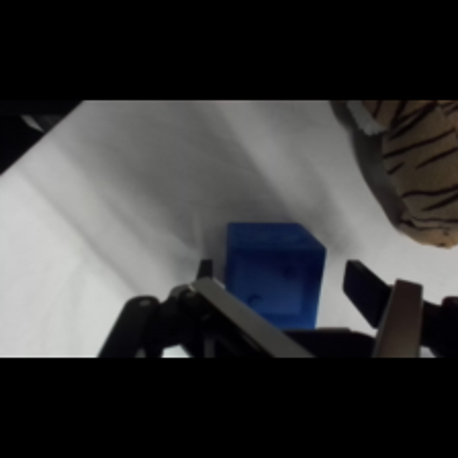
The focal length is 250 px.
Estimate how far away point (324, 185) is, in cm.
18.0
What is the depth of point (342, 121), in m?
0.17
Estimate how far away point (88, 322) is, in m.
0.20
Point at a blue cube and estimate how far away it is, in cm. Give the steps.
Position in the image: (277, 270)
Endpoints: (227, 274), (321, 279)
Size in pixels = sqrt((321 - 227)^2 + (279 - 274)^2) = 94 px
Physical size: about 5.6 cm
Depth = focal length * physical size / size in pixels = 250 * 5.6 / 94 = 14.9 cm
